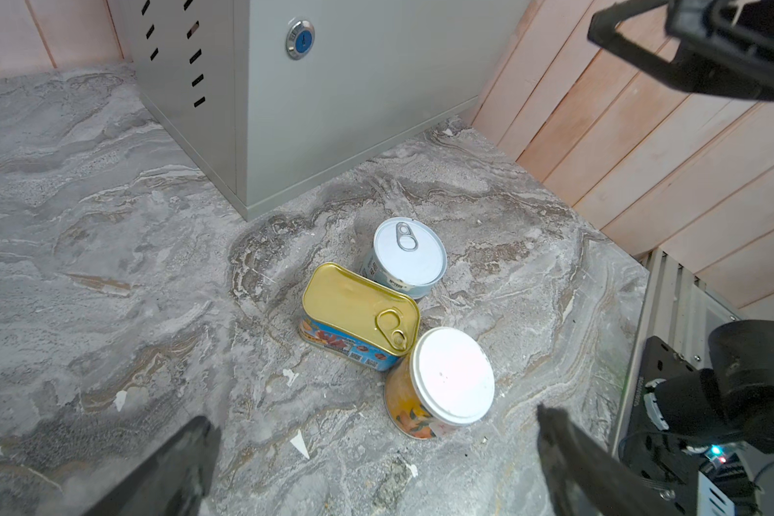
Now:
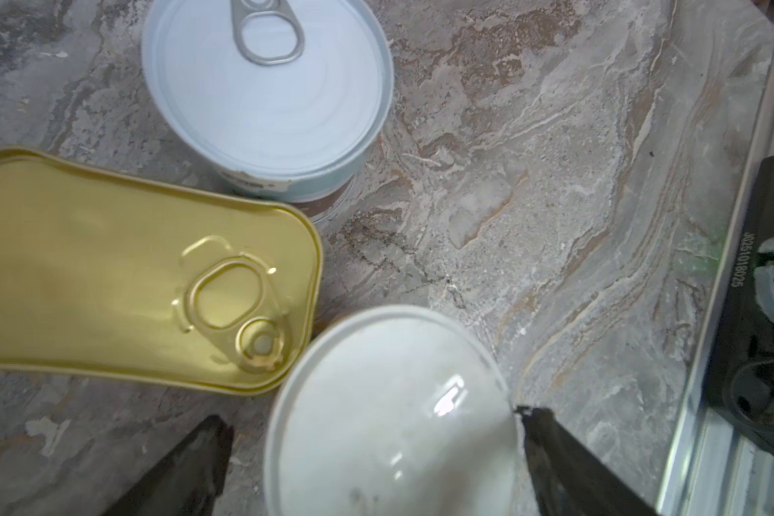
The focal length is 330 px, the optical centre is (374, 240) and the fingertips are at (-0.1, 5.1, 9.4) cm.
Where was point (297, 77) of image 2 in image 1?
[415, 255]
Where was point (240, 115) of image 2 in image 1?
[398, 263]
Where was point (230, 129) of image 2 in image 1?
[395, 267]
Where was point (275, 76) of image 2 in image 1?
[408, 254]
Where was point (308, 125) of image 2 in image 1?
[418, 270]
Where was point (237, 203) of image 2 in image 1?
[391, 293]
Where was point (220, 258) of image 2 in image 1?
[385, 308]
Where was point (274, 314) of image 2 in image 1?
[403, 330]
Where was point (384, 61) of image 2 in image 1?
[443, 255]
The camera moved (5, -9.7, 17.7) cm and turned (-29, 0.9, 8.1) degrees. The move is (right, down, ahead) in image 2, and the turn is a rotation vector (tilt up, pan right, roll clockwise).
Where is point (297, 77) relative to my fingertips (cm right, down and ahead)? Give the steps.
Same point in image 1: (415, 255)
Lens distortion: small
With the camera's turn undone = (415, 255) rotated by (29, -0.9, -8.1) degrees = (403, 70)
Shift in x = 403 − 297 = 106 px
Pixels from centre = 403 − 374 = 29 px
Depth = (focal length × move right − pixels from centre × move ahead) ÷ shift = (330 × 5 − 29 × 17.7) ÷ 106 = (1650 − 513.3) ÷ 106 = 1136.7 ÷ 106 = 10.7 cm
Right of the camera ≈ -2.5 cm
Down from the camera ≈ -5.0 cm
Offset = (right, down, depth) − fingertips = (-2.5, -5.0, 10.7) − (-0.1, 5.1, 9.4) = (-2.4, -10.1, 1.3) cm
Between the fingers? no
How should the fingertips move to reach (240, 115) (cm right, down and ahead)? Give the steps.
Same point in image 1: (398, 263)
Lens distortion: small
With the camera's turn undone = (398, 263) rotated by (29, -0.9, -8.1) degrees = (385, 83)
Shift in x = 385 − 240 = 145 px
Pixels from centre = 385 − 374 = 11 px
Depth = (focal length × move right − pixels from centre × move ahead) ÷ shift = (330 × 5 − 11 × 17.7) ÷ 145 = (1650 − 194.7) ÷ 145 = 1455.3 ÷ 145 = 10.0 cm
Right of the camera ≈ -4.1 cm
Down from the camera ≈ -3.6 cm
Offset = (right, down, depth) − fingertips = (-4.1, -3.6, 10.0) − (-0.1, 5.1, 9.4) = (-4.0, -8.7, 0.6) cm
Between the fingers? no
